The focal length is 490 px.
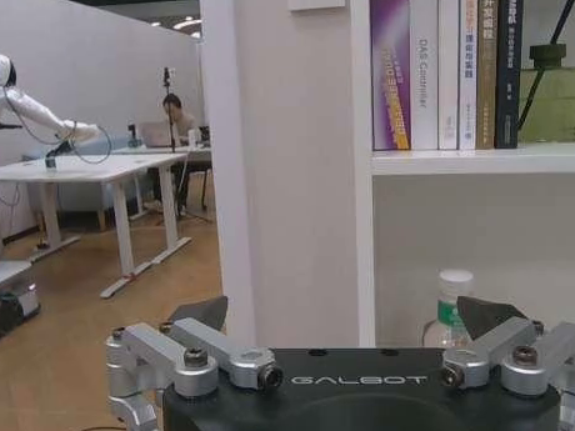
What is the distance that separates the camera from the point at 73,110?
459.8 centimetres

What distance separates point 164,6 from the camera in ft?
17.876

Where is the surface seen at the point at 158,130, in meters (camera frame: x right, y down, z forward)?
(-1.138, -0.754, 4.393)

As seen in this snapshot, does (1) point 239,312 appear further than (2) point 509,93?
Yes

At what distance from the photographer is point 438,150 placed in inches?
21.43

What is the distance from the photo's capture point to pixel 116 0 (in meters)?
5.589

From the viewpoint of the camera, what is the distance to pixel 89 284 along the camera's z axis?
3196mm

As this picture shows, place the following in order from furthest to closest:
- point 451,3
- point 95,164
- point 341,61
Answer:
point 95,164
point 341,61
point 451,3

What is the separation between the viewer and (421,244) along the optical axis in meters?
0.766

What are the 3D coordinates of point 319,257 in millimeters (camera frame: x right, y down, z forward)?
(53, 70, 814)

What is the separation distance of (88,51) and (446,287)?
199.61 inches

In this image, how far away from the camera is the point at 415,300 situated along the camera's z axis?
791 millimetres

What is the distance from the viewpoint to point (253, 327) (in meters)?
0.858

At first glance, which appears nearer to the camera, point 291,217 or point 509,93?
point 509,93

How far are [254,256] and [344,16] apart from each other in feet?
1.341

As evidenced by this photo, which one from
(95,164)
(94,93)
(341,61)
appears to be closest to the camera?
(341,61)

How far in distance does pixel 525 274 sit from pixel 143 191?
181.51 inches

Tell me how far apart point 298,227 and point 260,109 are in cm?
20.0

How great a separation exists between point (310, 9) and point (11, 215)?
4.094 meters

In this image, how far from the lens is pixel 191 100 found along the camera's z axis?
5.705m

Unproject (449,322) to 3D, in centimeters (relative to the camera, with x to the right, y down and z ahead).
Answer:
(18.6, 12.3, 55.9)

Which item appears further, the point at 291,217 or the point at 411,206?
the point at 291,217

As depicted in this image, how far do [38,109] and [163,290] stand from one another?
1.225m
